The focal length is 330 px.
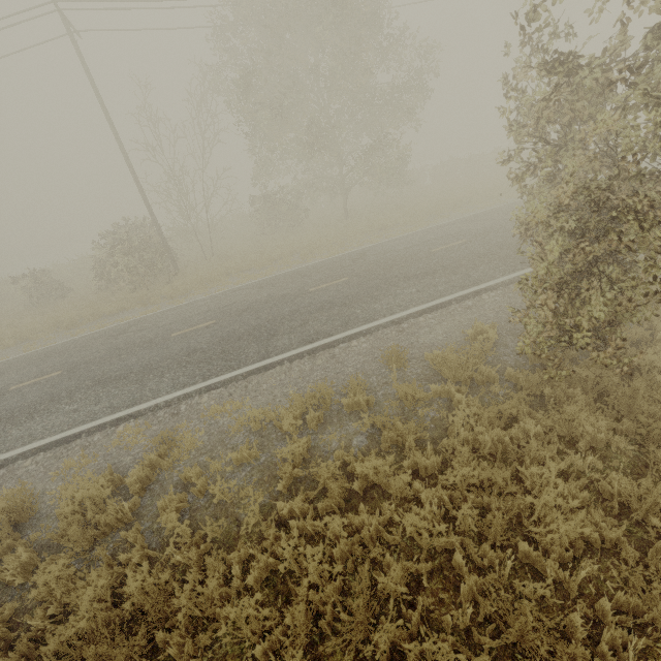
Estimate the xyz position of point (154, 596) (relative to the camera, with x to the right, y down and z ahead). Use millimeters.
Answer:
(-2099, 3170, 3939)

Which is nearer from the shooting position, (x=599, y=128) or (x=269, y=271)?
(x=599, y=128)

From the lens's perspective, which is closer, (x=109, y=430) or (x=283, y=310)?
(x=109, y=430)

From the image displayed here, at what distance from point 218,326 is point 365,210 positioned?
51.5ft

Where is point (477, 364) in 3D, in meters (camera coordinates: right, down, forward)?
(2.93, 0.67, 6.58)

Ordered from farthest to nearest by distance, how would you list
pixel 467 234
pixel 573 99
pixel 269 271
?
pixel 269 271, pixel 467 234, pixel 573 99

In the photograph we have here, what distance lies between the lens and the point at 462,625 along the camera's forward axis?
11.6 feet

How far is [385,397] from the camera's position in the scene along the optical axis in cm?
668

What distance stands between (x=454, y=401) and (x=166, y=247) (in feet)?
59.7

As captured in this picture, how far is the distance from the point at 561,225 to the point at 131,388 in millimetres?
10234

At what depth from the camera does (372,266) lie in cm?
1271

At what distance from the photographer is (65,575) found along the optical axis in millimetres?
4672

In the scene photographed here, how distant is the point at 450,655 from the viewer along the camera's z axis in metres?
3.03

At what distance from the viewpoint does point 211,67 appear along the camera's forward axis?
1706 cm

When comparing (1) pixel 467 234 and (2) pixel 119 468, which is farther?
(1) pixel 467 234

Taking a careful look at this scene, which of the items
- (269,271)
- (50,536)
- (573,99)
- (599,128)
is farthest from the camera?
(269,271)

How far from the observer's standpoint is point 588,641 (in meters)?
3.24

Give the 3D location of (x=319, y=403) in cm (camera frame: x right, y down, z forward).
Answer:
(-23, 153, 696)

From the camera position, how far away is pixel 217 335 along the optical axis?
34.2 feet

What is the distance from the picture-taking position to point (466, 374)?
642cm

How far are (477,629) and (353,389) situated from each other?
3.88m

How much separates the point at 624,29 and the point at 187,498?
9.89 m
